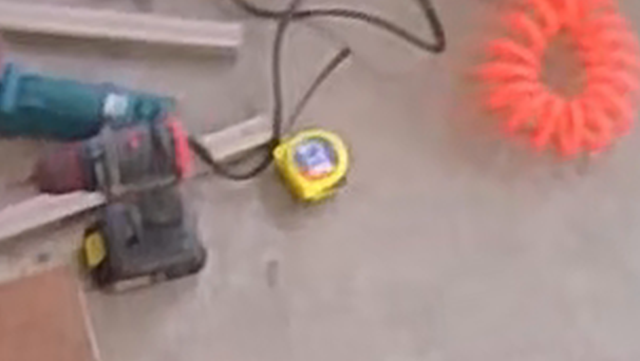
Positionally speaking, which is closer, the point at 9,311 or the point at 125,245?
the point at 9,311

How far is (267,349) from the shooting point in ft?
5.375

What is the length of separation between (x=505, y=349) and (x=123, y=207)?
426 millimetres

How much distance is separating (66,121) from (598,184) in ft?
1.972

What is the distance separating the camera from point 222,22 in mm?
1830

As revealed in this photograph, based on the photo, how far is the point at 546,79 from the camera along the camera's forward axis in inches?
68.46

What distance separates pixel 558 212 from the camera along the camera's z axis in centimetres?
169.1

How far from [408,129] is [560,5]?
0.228 metres

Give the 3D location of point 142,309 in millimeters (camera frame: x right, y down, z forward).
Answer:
(-196, 142, 1668)

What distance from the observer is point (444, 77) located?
1783mm

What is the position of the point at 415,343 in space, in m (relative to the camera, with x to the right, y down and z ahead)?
(0.101, 0.173, 1.624)

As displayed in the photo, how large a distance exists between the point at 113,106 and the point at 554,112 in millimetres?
496

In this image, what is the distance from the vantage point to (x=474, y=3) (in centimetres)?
185.4

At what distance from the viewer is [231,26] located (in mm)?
1827

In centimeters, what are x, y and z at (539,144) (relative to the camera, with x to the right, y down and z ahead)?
(24.5, -3.9, 173.3)

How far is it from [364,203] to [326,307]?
13.5cm

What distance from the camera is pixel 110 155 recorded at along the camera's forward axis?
4.716 feet

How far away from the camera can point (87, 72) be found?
1.802m

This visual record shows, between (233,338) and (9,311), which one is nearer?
(9,311)

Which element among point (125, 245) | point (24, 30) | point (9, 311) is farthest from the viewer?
point (24, 30)

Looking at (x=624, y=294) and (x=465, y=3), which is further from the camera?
(x=465, y=3)

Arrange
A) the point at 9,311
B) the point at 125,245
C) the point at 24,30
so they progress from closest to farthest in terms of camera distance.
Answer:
the point at 9,311 < the point at 125,245 < the point at 24,30

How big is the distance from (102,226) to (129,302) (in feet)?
0.402
